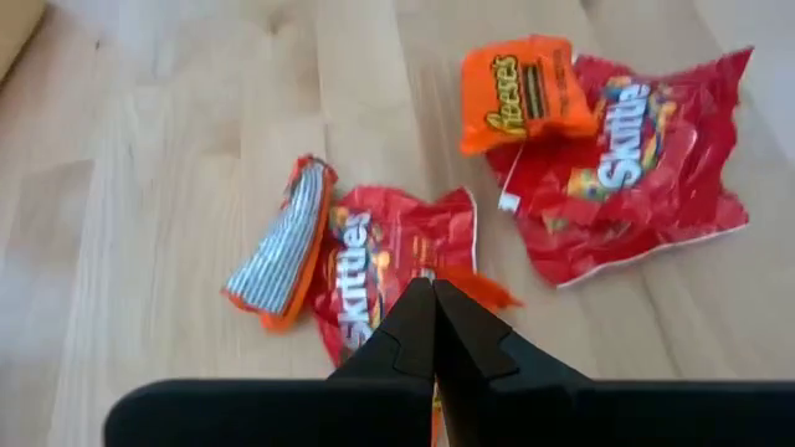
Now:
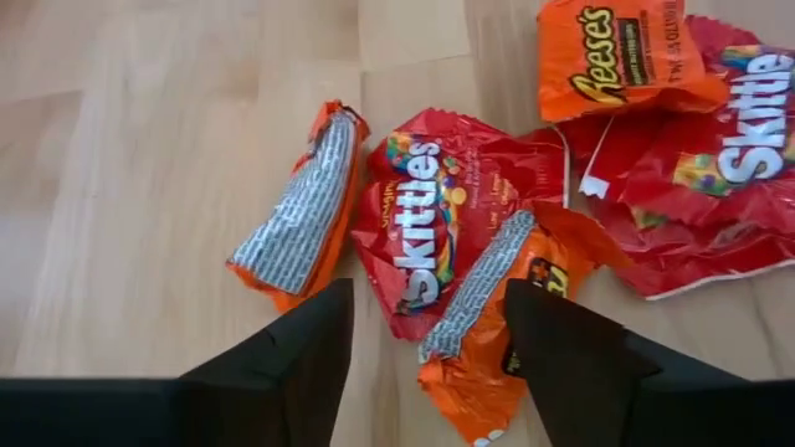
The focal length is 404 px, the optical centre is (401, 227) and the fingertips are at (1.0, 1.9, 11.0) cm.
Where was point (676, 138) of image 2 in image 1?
[569, 158]
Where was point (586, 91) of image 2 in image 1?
[498, 125]
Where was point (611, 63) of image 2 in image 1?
[517, 101]
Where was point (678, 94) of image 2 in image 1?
[562, 126]
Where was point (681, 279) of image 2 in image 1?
[583, 269]
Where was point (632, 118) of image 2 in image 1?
[537, 143]
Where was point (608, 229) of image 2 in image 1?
[523, 234]
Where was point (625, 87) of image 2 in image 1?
[526, 120]
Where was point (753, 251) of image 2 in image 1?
[633, 241]
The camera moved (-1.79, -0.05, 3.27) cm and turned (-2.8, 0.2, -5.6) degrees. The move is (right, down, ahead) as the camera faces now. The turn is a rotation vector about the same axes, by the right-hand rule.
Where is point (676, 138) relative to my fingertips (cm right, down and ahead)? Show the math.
In image 1: (569, 158)
Lens distortion: small
Without the rotation = (569, 158) rotated by (2.8, -0.2, 5.6) degrees = (576, 155)
Disparity in x = 576 - 676 = -100 px
Pixels from centre = 576 - 401 = 175 px
Depth = (focal length * move right - pixels from centre * move ahead) / disparity = (404 * (-1.79) - 175 * 3.27) / (-100) = (-723.16 - 572.25) / (-100) = -1295.41 / (-100) = 13.0 cm
Right of the camera ≈ 9.0 cm
Down from the camera ≈ -2.9 cm
Offset = (right, down, depth) - fingertips = (9.0, -2.9, 13.0) - (1.0, 1.9, 11.0) = (8.0, -4.8, 2.0) cm
Between the fingers? no
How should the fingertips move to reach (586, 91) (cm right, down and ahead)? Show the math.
In image 1: (498, 125)
Lens distortion: small
Without the rotation = (498, 125) rotated by (2.8, -0.2, 5.6) degrees = (508, 114)
Disparity in x = 508 - 586 = -78 px
Pixels from centre = 508 - 401 = 107 px
Depth = (focal length * move right - pixels from centre * move ahead) / disparity = (404 * (-1.79) - 107 * 3.27) / (-78) = (-723.16 - 349.89) / (-78) = -1073.05 / (-78) = 13.8 cm
Right of the camera ≈ 6.4 cm
Down from the camera ≈ -4.7 cm
Offset = (right, down, depth) - fingertips = (6.4, -4.7, 13.8) - (1.0, 1.9, 11.0) = (5.4, -6.6, 2.8) cm
Between the fingers? no
